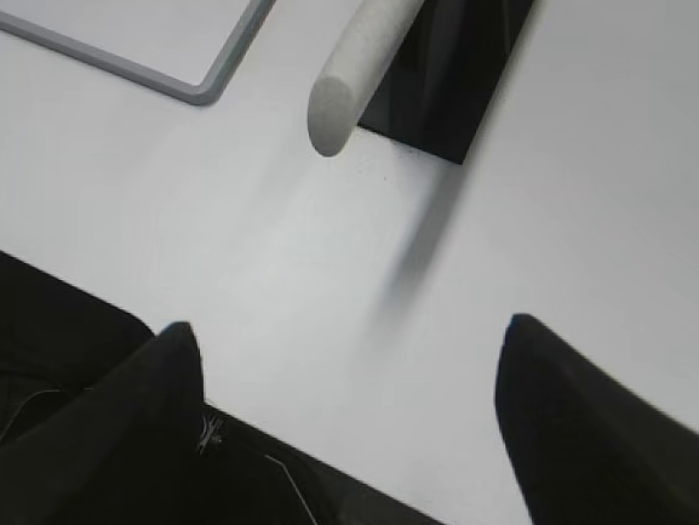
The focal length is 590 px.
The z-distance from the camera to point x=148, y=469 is 9 centimetres.
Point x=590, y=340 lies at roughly 33 centimetres from the camera.
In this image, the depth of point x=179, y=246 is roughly 35 centimetres.
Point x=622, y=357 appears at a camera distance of 32 centimetres.
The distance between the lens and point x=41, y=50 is 39 centimetres.
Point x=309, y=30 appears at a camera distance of 39 centimetres.
